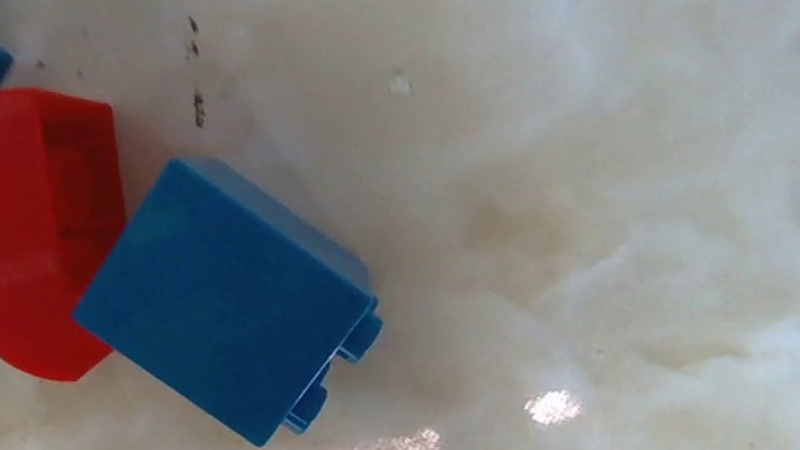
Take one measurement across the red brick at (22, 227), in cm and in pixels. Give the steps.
Real size ≈ 4.7 cm
Opposite edges: (6, 89), (41, 378)
Apparent size = sqrt((41 - 6)^2 + (378 - 89)^2) = 291 px
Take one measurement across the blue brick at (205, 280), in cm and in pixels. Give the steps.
Real size ≈ 3.9 cm
Opposite edges: (128, 226), (329, 368)
Apparent size = sqrt((329 - 128)^2 + (368 - 226)^2) = 246 px
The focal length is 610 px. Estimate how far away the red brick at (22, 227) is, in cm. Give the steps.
Depth = focal length * real size / apparent size = 610 * 4.7 / 291 = 9.9 cm
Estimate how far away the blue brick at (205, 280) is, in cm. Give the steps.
Depth = focal length * real size / apparent size = 610 * 3.9 / 246 = 9.7 cm
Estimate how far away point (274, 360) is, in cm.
9.8
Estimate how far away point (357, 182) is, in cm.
12.3
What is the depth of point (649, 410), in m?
0.13
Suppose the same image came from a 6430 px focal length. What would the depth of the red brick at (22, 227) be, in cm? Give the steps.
Depth = focal length * real size / apparent size = 6430 * 4.7 / 291 = 103.9 cm
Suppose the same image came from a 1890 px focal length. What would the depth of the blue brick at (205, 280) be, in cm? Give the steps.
Depth = focal length * real size / apparent size = 1890 * 3.9 / 246 = 30.0 cm
